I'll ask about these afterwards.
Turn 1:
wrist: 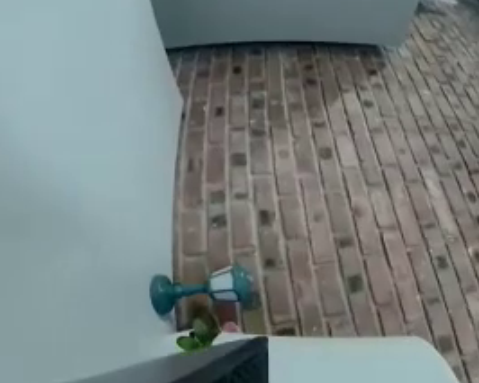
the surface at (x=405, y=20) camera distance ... 0.72 m.
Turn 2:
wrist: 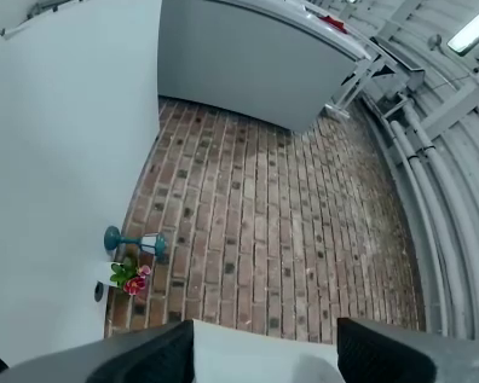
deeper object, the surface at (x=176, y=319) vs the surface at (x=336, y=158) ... The surface at (x=336, y=158).
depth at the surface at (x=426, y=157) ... 1.05 m.
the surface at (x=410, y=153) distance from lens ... 1.16 m.
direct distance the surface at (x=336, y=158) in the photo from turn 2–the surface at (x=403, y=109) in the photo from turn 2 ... 1.12 m.
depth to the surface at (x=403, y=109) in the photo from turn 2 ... 1.36 m.
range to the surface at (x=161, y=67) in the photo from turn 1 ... 0.71 m.
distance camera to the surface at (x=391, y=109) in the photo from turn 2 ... 1.49 m.
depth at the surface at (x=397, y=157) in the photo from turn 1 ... 0.68 m.
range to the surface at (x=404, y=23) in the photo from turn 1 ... 0.74 m.
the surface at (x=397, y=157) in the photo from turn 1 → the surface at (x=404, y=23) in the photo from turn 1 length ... 0.50 m.
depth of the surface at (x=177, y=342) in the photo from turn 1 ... 0.44 m.
